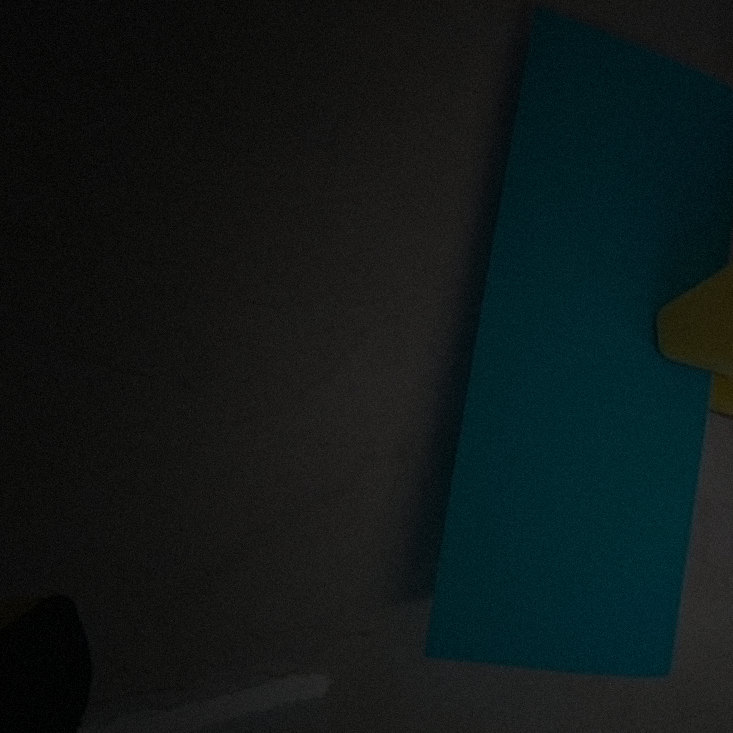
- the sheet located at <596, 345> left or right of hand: Right
